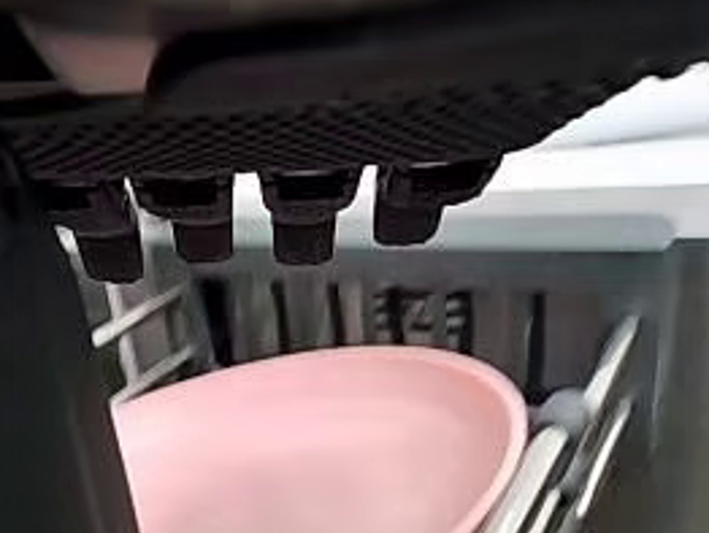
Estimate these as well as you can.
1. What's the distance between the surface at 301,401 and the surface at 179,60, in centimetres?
26.1 centimetres
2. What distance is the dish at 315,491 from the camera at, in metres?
0.266 metres
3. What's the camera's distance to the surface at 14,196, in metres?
0.056 metres
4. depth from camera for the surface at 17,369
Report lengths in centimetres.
5.3 centimetres
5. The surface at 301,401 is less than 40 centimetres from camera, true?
Yes
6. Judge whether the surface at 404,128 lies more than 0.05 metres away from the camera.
Yes
